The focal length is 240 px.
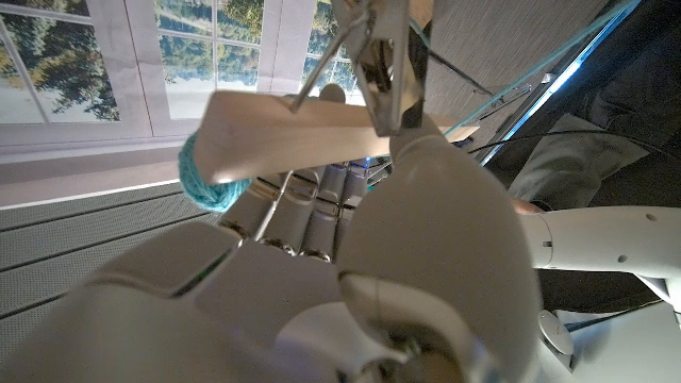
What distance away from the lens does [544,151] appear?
4.318 ft

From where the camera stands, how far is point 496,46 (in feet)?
5.098

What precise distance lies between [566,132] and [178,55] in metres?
1.664

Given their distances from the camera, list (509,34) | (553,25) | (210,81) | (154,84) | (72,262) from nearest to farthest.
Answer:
(154,84)
(210,81)
(72,262)
(553,25)
(509,34)

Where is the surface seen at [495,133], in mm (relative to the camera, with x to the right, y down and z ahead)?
(1061, -432, 1668)

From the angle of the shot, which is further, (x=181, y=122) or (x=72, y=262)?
(x=72, y=262)

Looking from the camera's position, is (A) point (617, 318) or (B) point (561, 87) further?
(B) point (561, 87)

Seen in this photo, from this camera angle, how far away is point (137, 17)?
1.581ft

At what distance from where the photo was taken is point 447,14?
67.86 inches

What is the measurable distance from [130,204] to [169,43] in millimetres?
1199

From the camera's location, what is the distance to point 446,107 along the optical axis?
6.157 feet

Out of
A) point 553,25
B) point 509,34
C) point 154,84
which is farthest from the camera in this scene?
point 509,34

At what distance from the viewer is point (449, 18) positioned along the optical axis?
5.644 ft

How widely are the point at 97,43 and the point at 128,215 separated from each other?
1.140 meters

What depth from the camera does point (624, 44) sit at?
115.5 centimetres

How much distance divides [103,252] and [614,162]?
245.3cm

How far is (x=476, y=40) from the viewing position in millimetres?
1630

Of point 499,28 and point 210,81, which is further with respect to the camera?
point 499,28

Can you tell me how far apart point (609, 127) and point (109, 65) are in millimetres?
1981

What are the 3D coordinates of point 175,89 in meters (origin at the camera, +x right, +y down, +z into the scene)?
(-0.434, -0.259, 0.604)

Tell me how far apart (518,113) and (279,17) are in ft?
5.175

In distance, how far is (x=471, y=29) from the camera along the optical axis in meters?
1.631

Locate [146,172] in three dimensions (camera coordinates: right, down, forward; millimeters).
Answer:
(-583, -73, 695)
